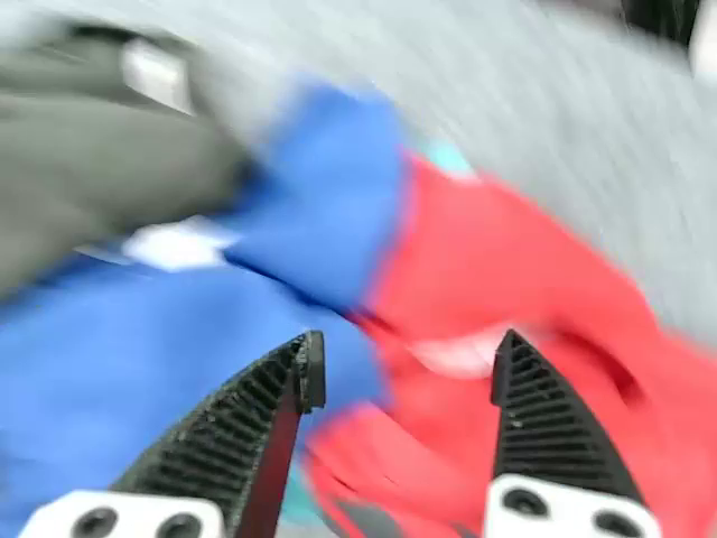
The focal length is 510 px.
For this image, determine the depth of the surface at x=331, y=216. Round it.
24 cm
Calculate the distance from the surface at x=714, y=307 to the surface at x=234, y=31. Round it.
28 cm
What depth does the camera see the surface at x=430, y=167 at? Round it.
25 cm
